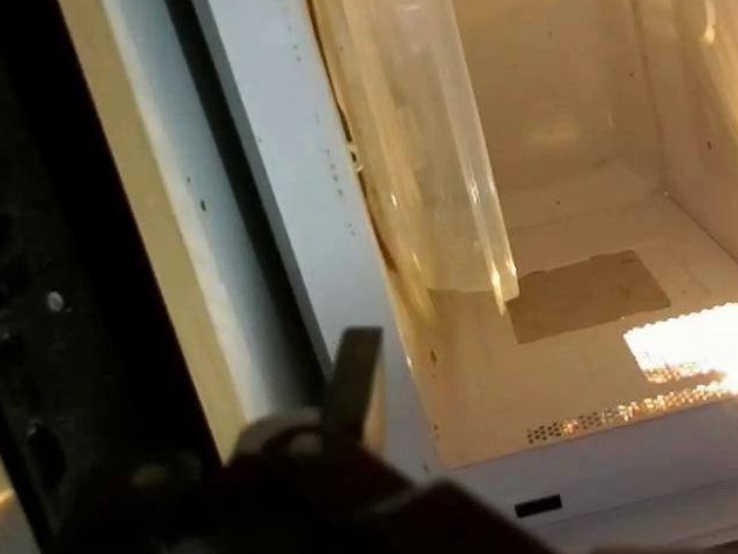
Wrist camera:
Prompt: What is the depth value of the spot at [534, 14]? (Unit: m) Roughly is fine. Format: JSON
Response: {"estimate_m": 0.70}

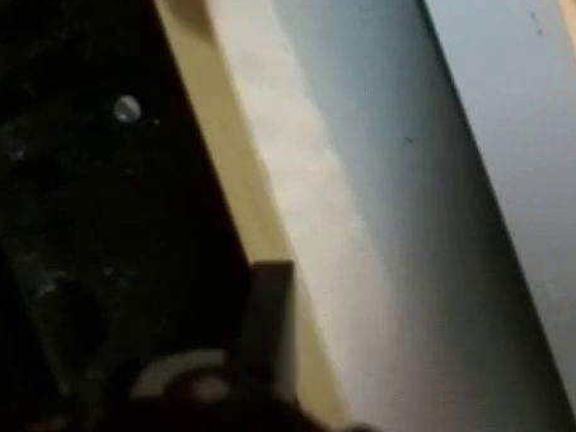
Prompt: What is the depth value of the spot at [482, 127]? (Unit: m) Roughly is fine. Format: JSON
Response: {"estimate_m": 0.26}

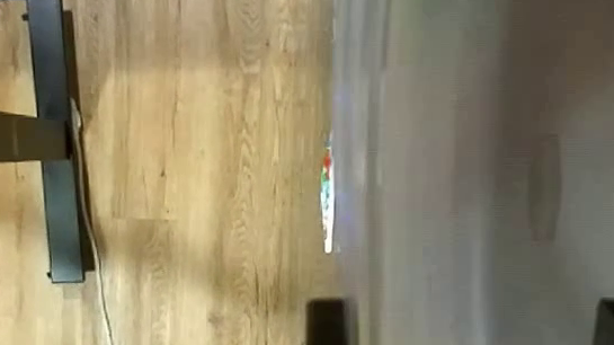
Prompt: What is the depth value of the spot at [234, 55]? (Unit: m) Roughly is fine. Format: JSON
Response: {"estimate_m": 1.85}

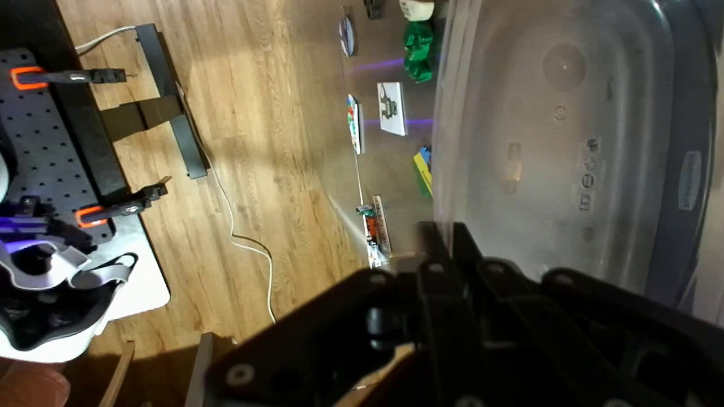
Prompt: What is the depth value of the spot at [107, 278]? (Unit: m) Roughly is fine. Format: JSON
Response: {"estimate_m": 0.68}

